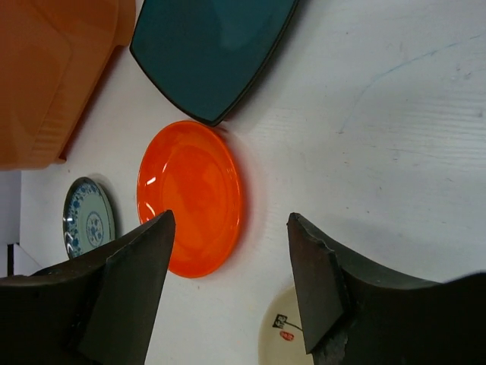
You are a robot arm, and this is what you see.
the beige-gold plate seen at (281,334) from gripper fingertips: 13.3 cm
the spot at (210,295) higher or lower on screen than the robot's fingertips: lower
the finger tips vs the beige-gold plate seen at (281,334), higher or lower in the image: higher
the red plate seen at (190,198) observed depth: 29.8 cm
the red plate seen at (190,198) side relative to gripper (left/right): left
